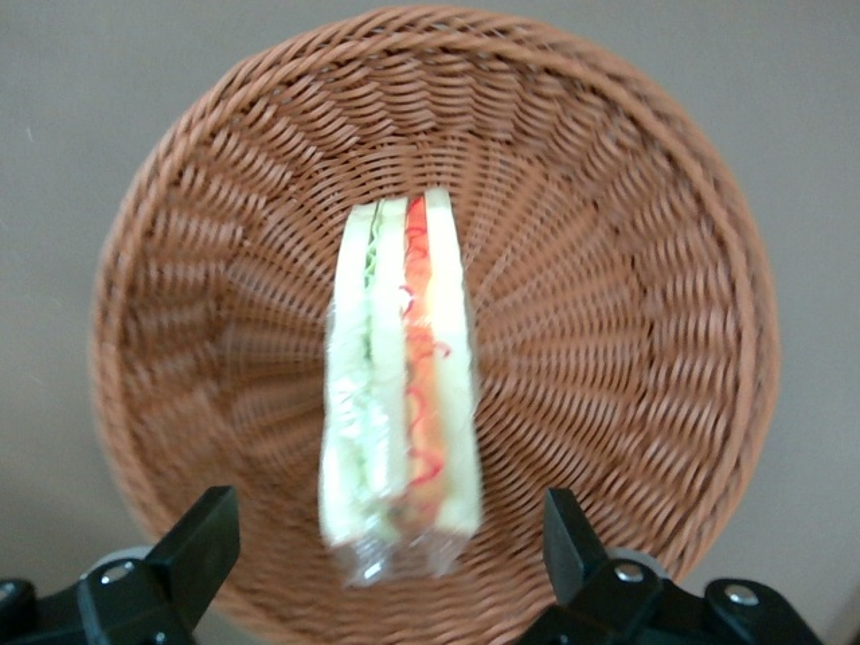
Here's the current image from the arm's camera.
Is the sandwich at column 402, row 390 too wide to be grasped by fingers that can open only to 10 cm? True or false?
False.
In this wrist-camera image, is the sandwich at column 402, row 390 farther from the camera than the basket at column 618, row 297 or closer to it?
Closer.
The basket at column 618, row 297 is where the sandwich at column 402, row 390 has to end up. Which way does it move, left or right?
Right.
